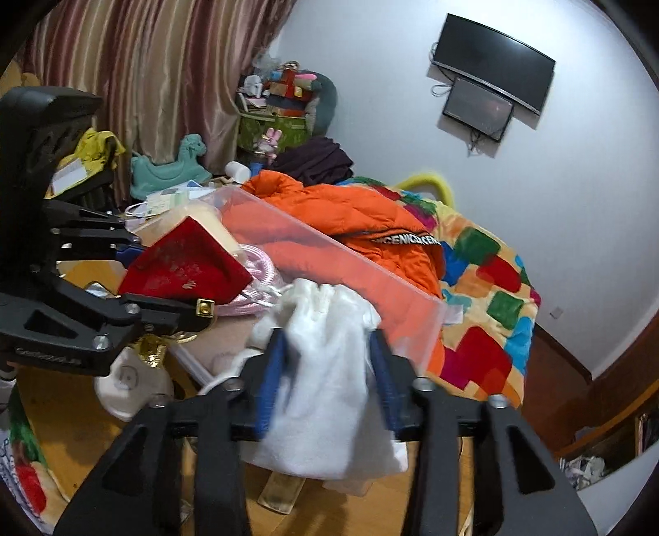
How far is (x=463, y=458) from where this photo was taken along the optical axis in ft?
0.559

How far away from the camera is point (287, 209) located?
355mm

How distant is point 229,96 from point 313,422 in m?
2.013

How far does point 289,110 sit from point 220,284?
5.859 feet

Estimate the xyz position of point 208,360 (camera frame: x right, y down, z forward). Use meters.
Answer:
(-0.099, 0.074, 0.192)

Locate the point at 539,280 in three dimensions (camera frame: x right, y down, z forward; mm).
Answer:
(1491, 45, 1298)

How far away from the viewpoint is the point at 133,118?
40.26 inches

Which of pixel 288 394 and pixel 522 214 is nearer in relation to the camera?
pixel 288 394

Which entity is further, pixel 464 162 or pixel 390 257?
pixel 464 162

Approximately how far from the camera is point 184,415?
0.063 m

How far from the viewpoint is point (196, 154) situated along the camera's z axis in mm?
1547

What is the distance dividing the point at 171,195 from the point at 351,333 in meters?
0.908

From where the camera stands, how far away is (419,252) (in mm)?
389

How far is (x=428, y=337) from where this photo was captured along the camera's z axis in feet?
0.561

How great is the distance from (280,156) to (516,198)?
1.398 metres

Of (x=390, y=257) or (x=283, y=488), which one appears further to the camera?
(x=390, y=257)

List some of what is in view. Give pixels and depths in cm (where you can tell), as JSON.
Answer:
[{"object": "pink cord", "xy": [260, 272]}, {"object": "white cloth drawstring pouch", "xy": [330, 396], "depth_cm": 9.2}, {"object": "red pouch", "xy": [185, 268], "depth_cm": 12.4}, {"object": "colourful quilt", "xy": [486, 289], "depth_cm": 60.6}]

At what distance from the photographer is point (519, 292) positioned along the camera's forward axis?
561 mm
